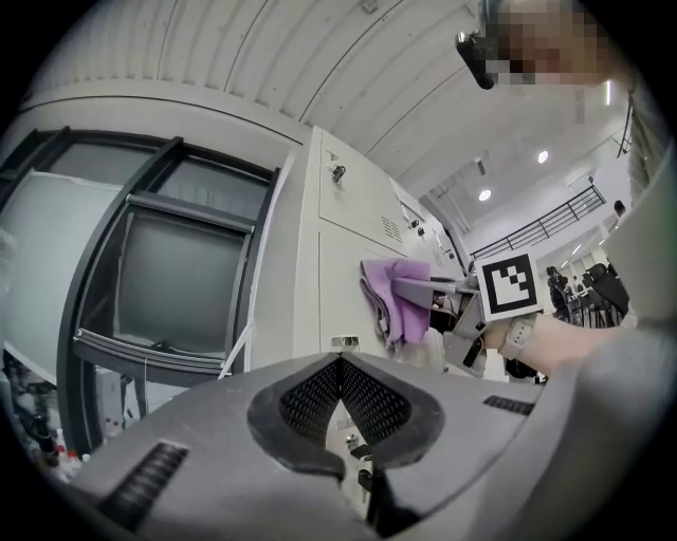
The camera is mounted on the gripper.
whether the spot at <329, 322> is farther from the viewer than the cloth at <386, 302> No.
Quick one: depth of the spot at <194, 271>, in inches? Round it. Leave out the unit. 27
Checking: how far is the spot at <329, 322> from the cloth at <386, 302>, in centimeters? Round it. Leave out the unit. 10
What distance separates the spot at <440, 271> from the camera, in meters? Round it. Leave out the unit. 0.52
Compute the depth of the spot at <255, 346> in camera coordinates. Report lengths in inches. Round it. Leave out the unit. 14
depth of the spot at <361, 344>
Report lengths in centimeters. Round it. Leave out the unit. 20
